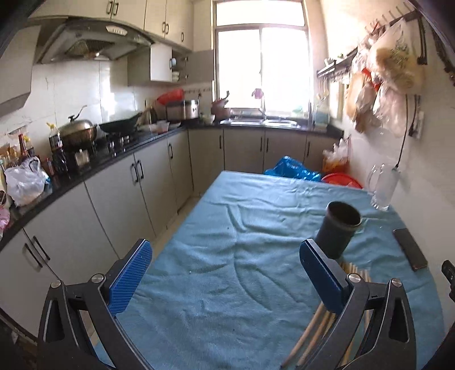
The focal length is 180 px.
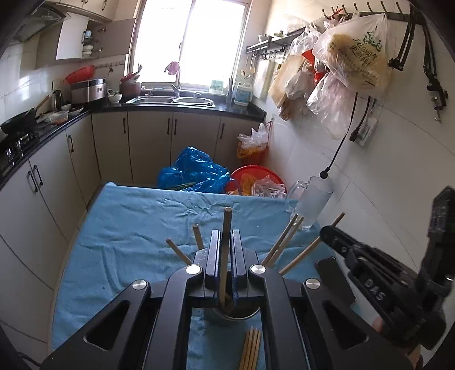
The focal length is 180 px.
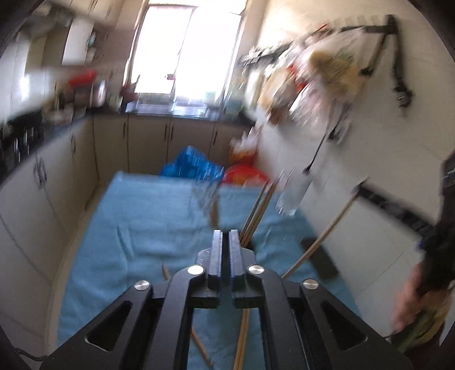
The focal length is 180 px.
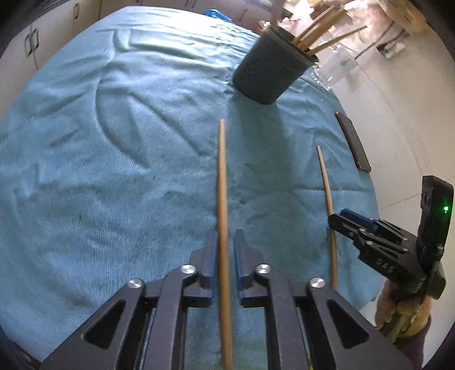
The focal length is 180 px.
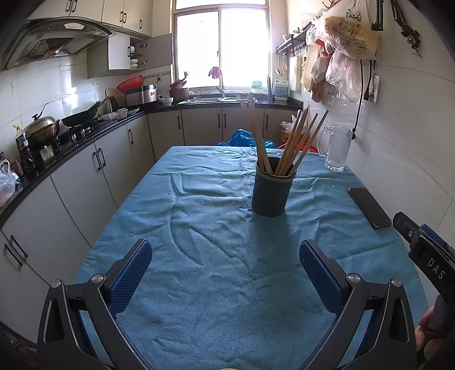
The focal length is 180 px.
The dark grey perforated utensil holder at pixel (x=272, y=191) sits 12.6 inches from the camera.
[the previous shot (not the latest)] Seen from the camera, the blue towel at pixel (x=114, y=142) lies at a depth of 4.8 inches.
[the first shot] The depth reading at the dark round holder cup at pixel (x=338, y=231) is 10.6 inches.
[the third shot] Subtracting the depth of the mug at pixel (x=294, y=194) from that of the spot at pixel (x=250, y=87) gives 35.3 inches.
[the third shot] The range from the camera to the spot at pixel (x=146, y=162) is 56.9 inches.
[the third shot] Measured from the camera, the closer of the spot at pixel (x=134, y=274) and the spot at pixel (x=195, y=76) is the spot at pixel (x=134, y=274).
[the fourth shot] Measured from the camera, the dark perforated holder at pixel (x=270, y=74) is 6.9 inches away.
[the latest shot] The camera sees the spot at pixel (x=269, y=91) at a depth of 65.4 inches.
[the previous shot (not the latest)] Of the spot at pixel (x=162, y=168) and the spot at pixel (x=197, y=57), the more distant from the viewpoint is the spot at pixel (x=197, y=57).
